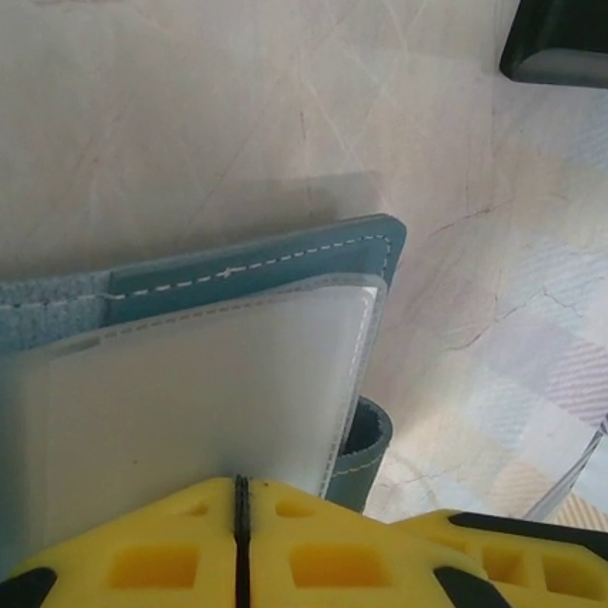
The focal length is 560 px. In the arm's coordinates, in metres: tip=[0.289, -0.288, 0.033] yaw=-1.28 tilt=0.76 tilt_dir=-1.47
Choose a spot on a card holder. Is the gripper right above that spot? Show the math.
Card holder: pixel (261, 260)
Where the gripper would land: (190, 461)
Gap right in the picture ≈ 0.009 m
Gap up in the picture ≈ 0.041 m
Picture right, in the arm's axes = (cos(yaw), sin(yaw)) = (cos(-1.28), sin(-1.28)) = (0.287, -0.958)
Picture up, in the arm's axes = (-sin(yaw), cos(yaw)) = (0.958, 0.287)
Move = gap right × picture right + gap up × picture up = 0.009 × (0.287, -0.958) + 0.041 × (0.958, 0.287) = (0.042, 0.003) m
New position = tip + move = (0.289, -0.288) + (0.042, 0.003) = (0.331, -0.285) m
Length of the move = √(0.042² + 0.003²) = 0.042 m
Lined up (within 0.02 m)? 0.042 ≥ 0.02, so no
